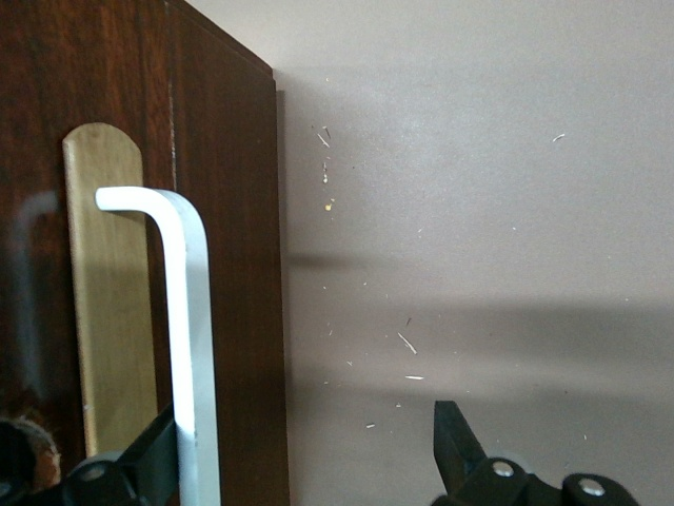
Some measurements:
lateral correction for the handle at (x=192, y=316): Left 37 mm
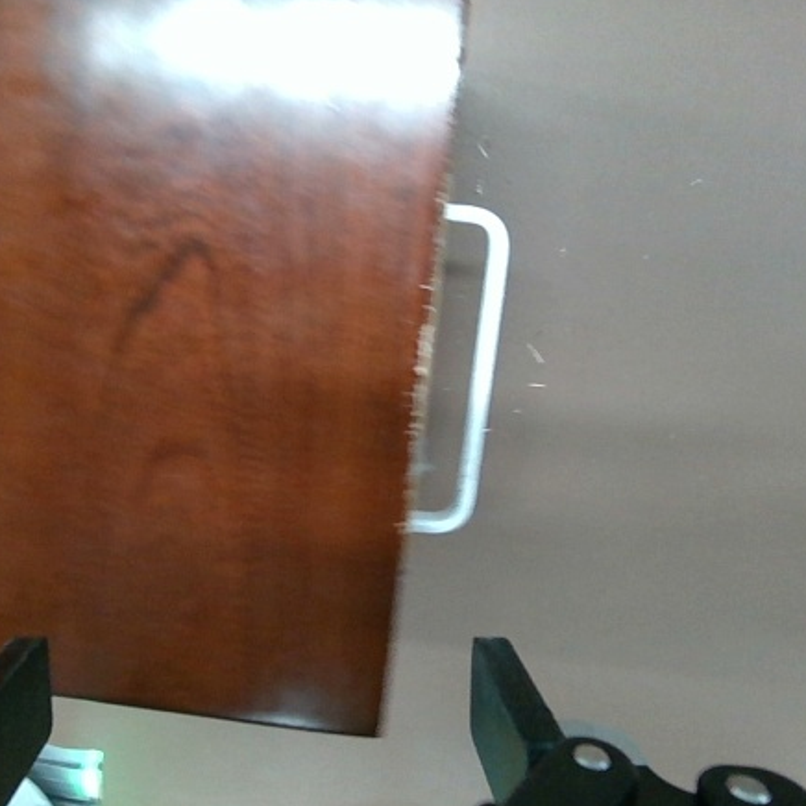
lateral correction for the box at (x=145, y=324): Left 59 mm
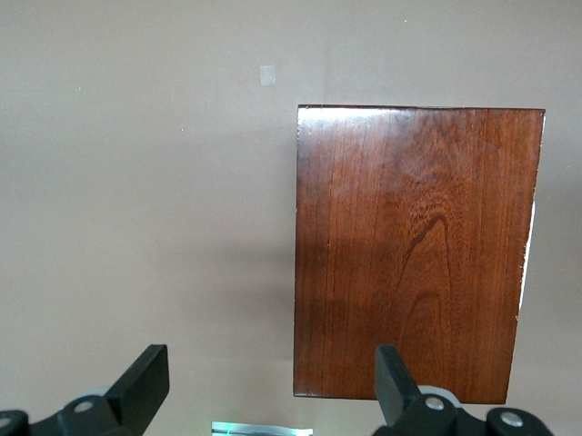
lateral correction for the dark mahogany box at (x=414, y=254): Right 143 mm
